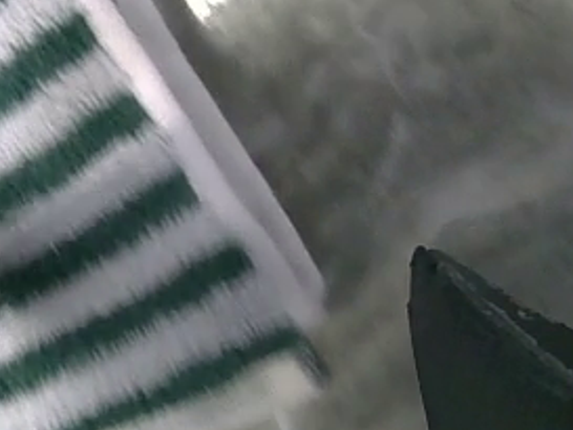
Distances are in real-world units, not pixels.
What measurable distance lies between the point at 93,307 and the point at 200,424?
3.5 cm

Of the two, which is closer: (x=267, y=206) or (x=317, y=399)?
(x=267, y=206)

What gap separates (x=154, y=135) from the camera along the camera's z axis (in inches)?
5.56

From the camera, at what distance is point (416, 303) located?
0.150m

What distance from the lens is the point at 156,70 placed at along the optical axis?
0.139 meters

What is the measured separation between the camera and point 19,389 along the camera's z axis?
16.4 cm

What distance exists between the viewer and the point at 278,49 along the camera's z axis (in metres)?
0.150

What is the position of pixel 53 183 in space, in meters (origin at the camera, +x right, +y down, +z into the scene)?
(-0.043, -0.006, 0.147)

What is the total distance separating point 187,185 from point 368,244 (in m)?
0.038

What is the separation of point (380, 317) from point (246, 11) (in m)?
0.064

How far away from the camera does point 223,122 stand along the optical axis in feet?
0.494

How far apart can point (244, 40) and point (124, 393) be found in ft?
0.237

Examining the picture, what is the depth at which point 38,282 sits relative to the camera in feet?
0.509

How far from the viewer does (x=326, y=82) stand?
0.151m

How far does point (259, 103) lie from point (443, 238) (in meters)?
0.043

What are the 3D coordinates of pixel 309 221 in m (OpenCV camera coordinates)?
(0.004, 0.001, 0.160)

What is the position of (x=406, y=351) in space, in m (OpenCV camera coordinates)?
(0.023, 0.026, 0.165)

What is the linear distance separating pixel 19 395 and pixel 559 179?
11.2cm

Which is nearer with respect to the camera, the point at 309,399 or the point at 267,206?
the point at 267,206

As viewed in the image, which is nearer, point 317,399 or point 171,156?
point 171,156

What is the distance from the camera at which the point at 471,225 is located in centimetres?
15.4
